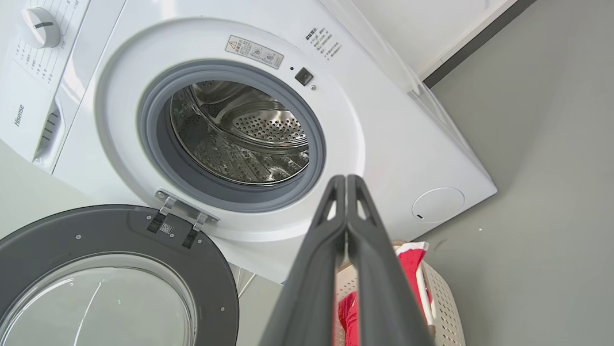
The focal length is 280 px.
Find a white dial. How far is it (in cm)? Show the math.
Pixel: (41, 31)
Endpoints: (38, 7), (42, 48)
Size in pixels = sqrt((42 - 38)^2 + (48 - 7)^2) = 41 px
Physical size: about 5.4 cm
Depth = focal length * physical size / size in pixels = 280 * 5.4 / 41 = 36.9 cm
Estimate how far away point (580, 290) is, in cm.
43.0
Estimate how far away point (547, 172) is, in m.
0.58
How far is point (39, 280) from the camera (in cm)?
44.4
